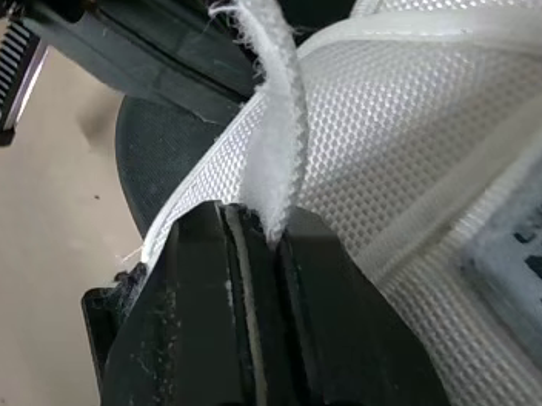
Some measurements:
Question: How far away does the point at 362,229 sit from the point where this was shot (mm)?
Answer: 99 mm

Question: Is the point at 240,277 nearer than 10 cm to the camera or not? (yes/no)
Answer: yes

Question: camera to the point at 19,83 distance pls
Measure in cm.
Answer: 16.1 cm

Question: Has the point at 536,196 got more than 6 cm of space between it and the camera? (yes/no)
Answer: yes

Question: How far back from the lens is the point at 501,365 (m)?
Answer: 0.083 m

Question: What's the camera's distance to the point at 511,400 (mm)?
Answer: 82 mm

